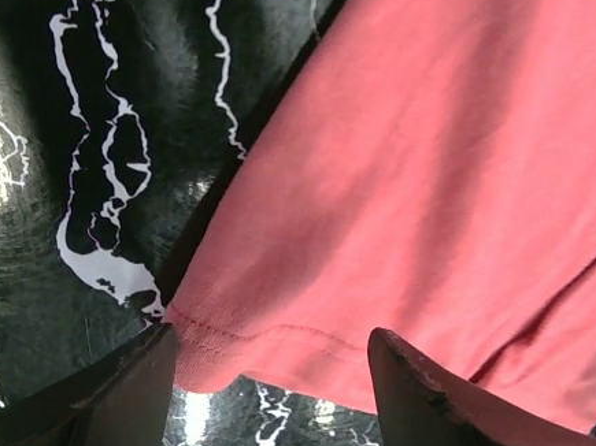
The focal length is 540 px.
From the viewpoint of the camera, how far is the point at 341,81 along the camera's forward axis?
13.8 centimetres

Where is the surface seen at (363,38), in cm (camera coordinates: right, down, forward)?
(1.6, -4.4, 13.4)

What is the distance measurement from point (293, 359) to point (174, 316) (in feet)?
0.155

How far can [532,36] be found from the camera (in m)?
0.143

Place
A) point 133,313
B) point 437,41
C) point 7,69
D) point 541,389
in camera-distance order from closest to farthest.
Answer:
point 7,69 → point 437,41 → point 133,313 → point 541,389

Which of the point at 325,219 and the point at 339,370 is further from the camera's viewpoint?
the point at 339,370

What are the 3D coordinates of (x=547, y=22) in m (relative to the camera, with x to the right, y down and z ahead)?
(0.064, -0.051, 0.143)

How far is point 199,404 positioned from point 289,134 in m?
0.109

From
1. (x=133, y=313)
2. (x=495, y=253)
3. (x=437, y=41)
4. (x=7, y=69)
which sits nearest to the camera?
(x=7, y=69)

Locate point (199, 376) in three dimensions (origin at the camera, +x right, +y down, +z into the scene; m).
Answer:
(-0.032, 0.051, 0.171)

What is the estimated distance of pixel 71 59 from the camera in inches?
4.68

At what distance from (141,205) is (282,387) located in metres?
0.090

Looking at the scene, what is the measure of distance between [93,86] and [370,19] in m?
0.067

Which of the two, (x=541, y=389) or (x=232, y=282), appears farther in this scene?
(x=541, y=389)

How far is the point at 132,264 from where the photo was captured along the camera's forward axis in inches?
5.97

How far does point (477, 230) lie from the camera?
0.174 meters

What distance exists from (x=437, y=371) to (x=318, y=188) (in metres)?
0.065

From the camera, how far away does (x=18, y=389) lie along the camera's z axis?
163 millimetres

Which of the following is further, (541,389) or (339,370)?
(541,389)

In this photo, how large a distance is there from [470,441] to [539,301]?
0.154 meters

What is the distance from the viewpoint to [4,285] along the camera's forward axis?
0.142 m

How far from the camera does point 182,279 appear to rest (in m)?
0.160

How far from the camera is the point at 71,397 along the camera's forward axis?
8.7 cm
